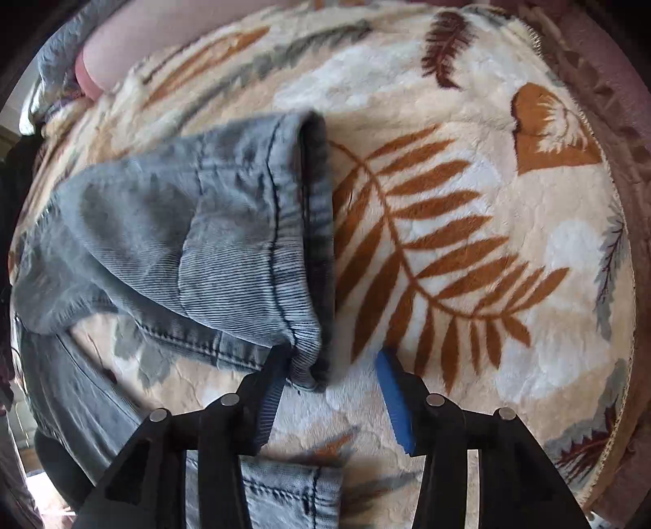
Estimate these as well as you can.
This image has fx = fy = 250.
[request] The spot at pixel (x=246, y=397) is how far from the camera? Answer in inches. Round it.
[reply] 3 in
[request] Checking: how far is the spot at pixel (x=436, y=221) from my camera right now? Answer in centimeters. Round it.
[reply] 12 cm
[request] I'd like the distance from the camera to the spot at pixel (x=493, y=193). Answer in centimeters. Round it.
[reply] 12 cm
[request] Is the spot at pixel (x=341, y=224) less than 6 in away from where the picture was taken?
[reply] yes
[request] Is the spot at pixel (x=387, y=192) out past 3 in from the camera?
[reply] yes
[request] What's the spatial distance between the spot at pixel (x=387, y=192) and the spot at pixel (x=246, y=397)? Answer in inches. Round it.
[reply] 5 in
